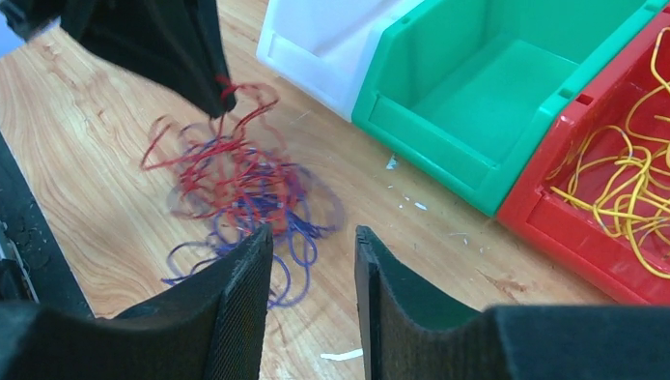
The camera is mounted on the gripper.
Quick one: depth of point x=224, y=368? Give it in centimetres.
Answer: 8.3
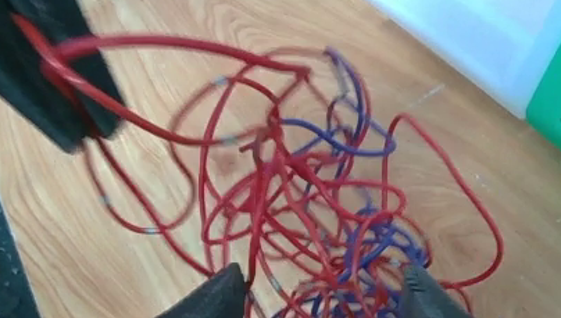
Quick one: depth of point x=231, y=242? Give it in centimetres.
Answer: 28.0
